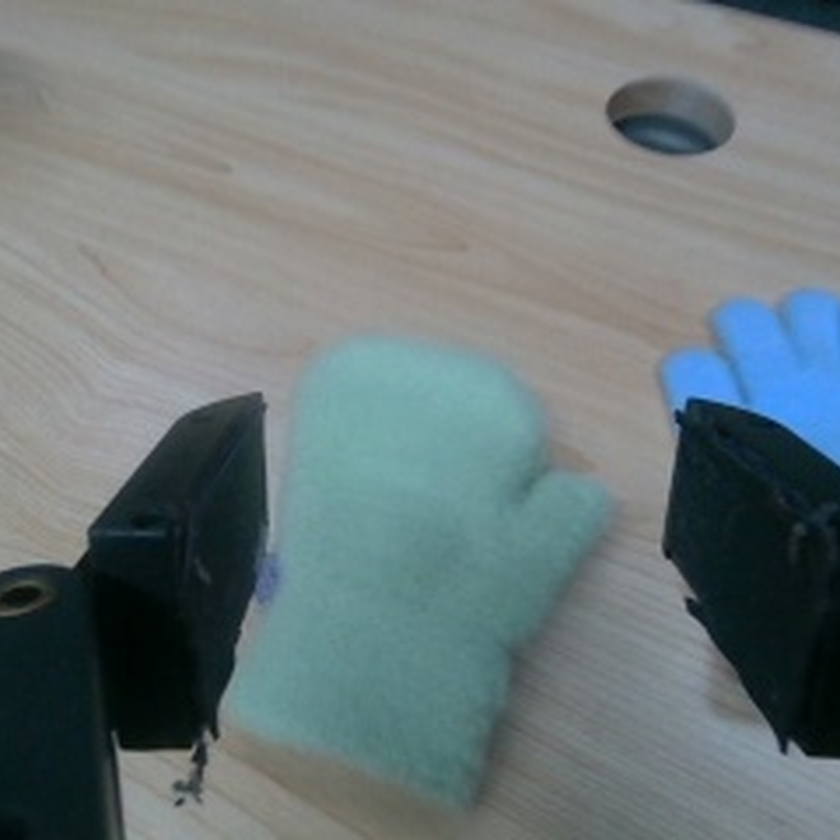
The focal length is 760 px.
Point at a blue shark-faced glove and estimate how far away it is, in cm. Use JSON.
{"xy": [820, 362], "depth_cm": 22.1}
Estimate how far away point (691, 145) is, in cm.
29.3
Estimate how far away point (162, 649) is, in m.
0.074
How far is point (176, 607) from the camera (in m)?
0.072
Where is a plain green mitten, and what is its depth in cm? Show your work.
Position in the image: (439, 530)
Edge pixels: (344, 762), (486, 363)
Size in pixels = sqrt((486 - 344)^2 + (762 - 363)^2) = 424 px
Actual size ≈ 10.4 cm
Depth = focal length * actual size / size in pixels = 760 * 10.4 / 424 = 18.6 cm
